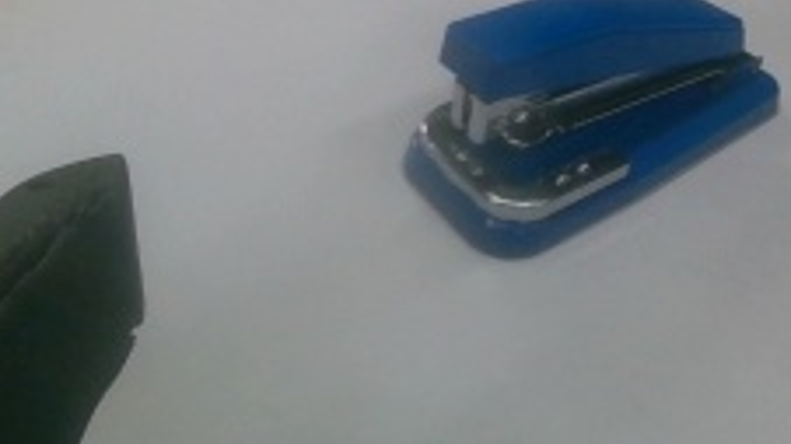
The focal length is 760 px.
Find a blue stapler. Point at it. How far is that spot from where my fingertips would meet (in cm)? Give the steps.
Where the fingertips would meet: at (475, 180), depth: about 11.2 cm
Blue stapler: at (614, 82), depth: about 23.2 cm
Ahead = object depth - fingertip depth = 23.2 - 11.2 = 12.0 cm
Right of the fingertips: about 5.4 cm
Down from the fingertips: about -2.3 cm
Total distance = sqrt(ahead^2 + right^2 + down^2) = sqrt(12.0^2 + 5.4^2 + (-2.3)^2) = 13.4 cm
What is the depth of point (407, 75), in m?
0.28
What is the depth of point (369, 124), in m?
0.26
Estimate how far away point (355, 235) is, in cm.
22.0
